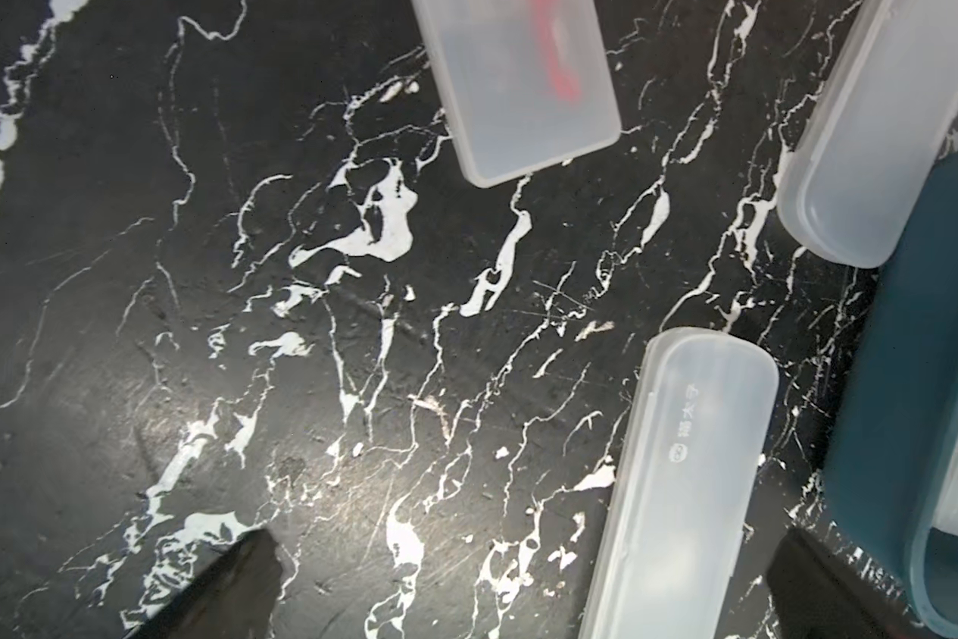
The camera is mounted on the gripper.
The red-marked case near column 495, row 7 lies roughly 17.3 cm from the fingertips.
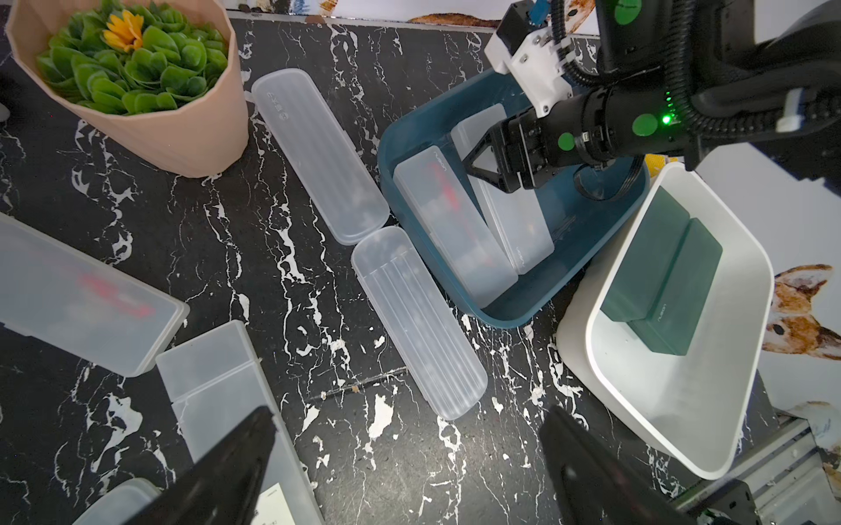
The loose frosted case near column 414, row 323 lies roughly 25.0 cm from the fingertips.
